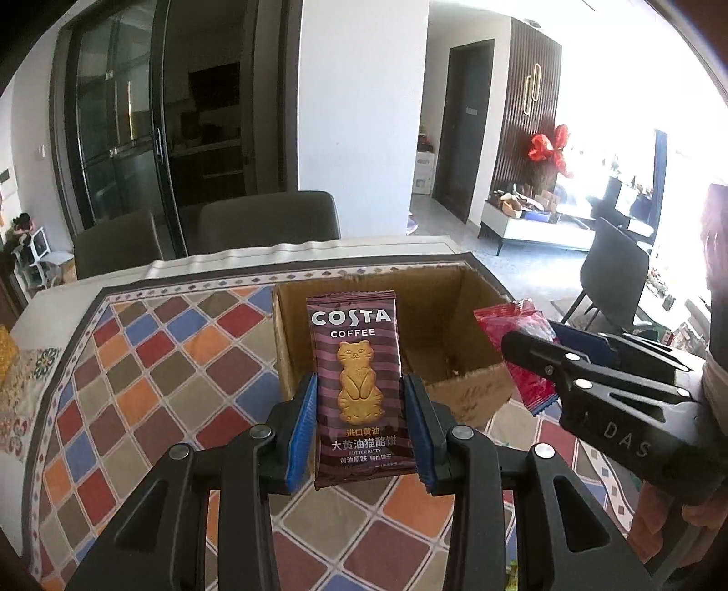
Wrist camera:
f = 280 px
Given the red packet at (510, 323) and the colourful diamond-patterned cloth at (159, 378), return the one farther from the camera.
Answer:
colourful diamond-patterned cloth
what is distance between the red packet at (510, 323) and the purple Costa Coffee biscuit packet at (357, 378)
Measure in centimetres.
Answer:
9.7
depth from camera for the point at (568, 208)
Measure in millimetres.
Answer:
2363
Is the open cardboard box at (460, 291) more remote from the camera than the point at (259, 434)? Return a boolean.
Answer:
True
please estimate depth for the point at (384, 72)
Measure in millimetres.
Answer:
950
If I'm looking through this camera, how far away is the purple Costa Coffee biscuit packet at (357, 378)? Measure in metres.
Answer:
0.117
